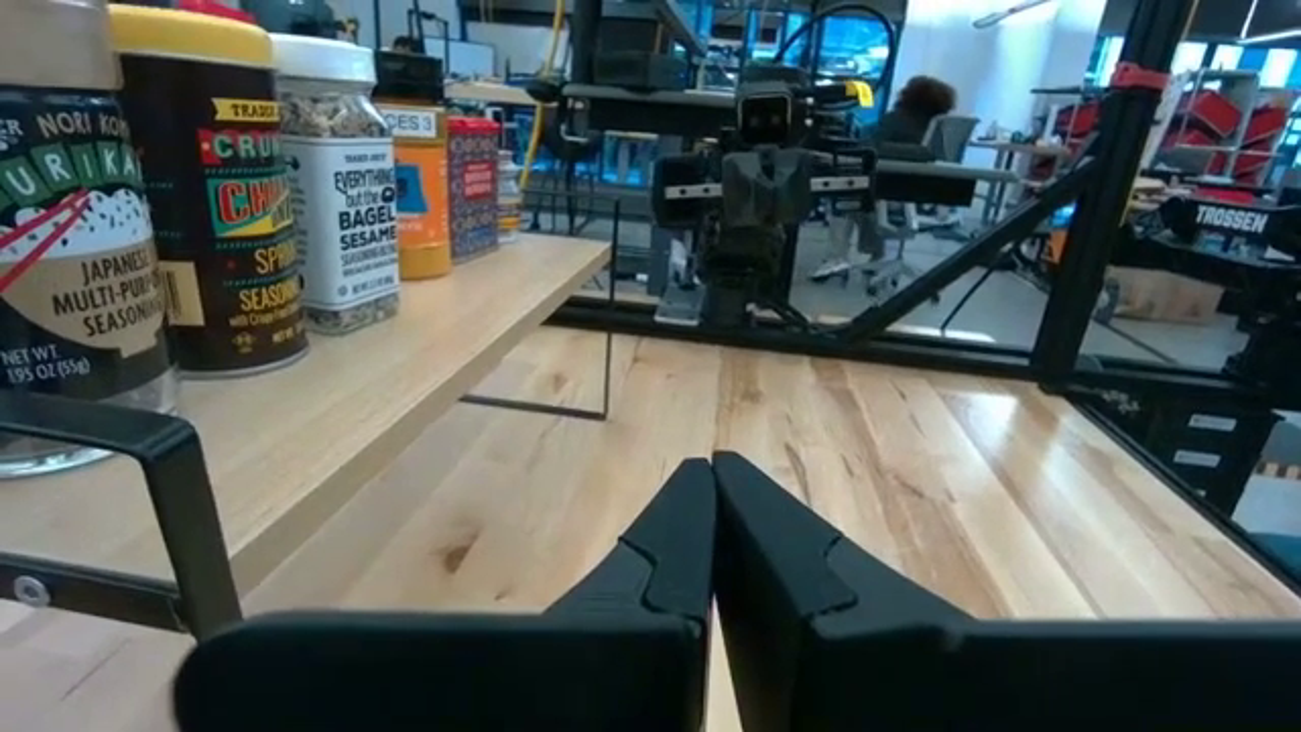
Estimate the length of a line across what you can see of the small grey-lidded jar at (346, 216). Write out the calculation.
True size ≈ 10.5 cm
Endpoints: (324, 39), (360, 325)
Size in the image = √((360 - 324)² + (325 - 39)²) = 288 px
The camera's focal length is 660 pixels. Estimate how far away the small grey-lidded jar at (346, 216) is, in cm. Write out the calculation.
Distance = focal length × true size / size in the image = 660 × 10.5 / 288 = 24.1 cm
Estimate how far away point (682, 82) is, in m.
1.124
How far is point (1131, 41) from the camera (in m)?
0.615
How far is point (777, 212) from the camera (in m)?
0.515
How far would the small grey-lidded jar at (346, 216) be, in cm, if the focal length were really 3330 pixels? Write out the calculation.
Distance = focal length × true size / size in the image = 3330 × 10.5 / 288 = 121.4 cm
